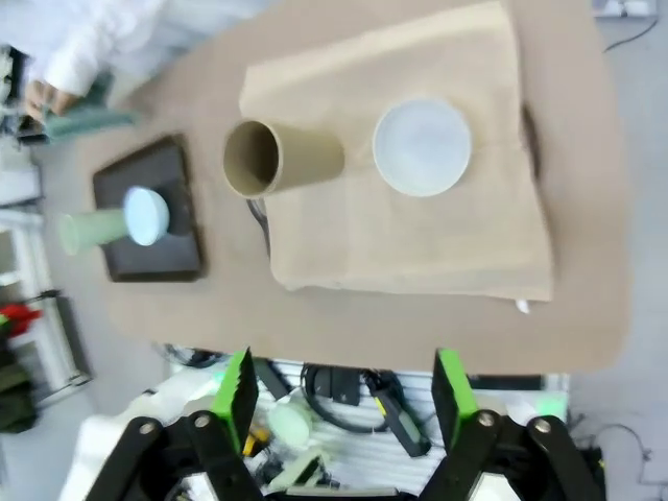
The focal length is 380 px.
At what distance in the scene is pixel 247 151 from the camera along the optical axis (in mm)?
432

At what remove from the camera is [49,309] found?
3227mm

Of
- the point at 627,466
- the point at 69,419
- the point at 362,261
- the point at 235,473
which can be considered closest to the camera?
the point at 235,473

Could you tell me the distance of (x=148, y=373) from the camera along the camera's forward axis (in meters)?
2.658

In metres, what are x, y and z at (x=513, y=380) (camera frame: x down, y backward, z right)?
(0.219, -0.613, 0.320)

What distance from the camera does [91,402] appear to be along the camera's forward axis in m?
3.476

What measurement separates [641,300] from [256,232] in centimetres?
137.1

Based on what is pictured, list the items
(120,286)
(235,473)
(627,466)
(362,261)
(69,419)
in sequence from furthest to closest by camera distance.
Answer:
(69,419), (627,466), (120,286), (362,261), (235,473)

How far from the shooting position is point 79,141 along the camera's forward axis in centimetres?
85.4

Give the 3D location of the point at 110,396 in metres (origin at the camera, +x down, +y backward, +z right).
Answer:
(1.414, -3.264, -2.336)

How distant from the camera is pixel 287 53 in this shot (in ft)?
1.684

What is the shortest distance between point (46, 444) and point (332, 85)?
4515 millimetres

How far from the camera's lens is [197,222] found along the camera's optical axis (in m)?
0.685

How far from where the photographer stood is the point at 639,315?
3.610ft

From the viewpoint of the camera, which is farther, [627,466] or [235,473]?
[627,466]

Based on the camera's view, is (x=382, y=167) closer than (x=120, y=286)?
Yes

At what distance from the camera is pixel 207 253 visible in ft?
2.267

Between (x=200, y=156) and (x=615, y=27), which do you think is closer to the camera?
(x=200, y=156)

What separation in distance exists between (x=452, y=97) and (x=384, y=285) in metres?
0.264

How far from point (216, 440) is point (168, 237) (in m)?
0.718

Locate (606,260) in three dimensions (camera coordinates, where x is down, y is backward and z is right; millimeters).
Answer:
(1, -386, 334)

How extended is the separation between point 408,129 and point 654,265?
124.5 centimetres

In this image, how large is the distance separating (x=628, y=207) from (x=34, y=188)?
440.2 cm
